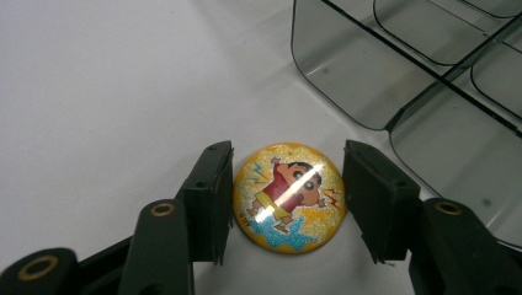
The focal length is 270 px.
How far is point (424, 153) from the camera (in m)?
0.12
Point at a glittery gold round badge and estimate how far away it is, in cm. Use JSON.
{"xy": [288, 187], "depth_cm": 8.9}
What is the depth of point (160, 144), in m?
0.12
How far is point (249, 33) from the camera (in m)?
0.15
